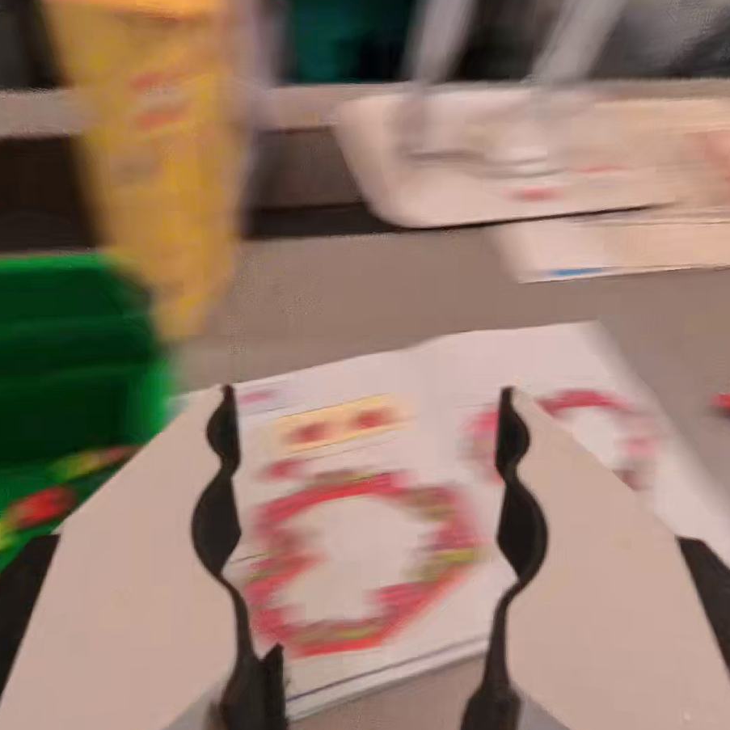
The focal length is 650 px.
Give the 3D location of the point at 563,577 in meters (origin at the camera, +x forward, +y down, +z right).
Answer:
(0.082, 0.028, 0.026)

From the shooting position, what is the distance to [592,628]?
0.074 m

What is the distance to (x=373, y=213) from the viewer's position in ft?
1.507

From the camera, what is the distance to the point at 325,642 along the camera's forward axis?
0.252 meters

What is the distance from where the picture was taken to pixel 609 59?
2.617 m

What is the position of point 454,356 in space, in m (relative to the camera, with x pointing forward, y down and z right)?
(0.364, 0.000, 0.050)

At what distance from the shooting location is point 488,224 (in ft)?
1.522

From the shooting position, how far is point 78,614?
7.5 cm

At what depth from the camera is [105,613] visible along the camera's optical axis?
7.6 centimetres

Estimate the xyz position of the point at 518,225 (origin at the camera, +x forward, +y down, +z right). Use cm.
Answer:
(46.6, -8.9, 10.7)

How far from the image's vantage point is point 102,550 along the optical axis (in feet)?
0.283

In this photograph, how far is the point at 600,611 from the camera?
0.076 metres
